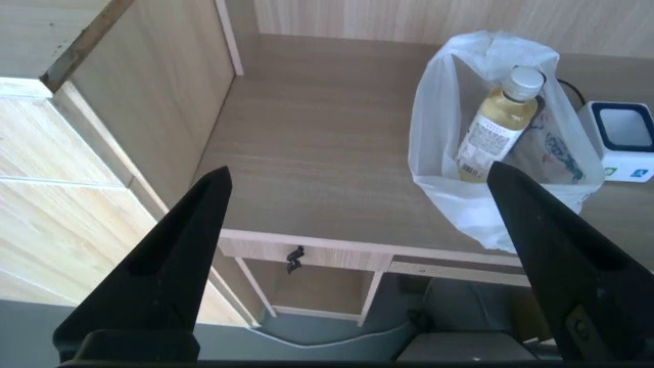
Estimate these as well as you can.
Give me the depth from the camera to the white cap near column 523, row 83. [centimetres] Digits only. 37.2
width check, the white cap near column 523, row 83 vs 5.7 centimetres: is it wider nope
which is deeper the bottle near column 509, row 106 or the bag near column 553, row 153 bag
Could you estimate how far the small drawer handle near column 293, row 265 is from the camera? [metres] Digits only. 0.505
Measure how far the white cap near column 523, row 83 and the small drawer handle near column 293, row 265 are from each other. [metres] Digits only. 0.371
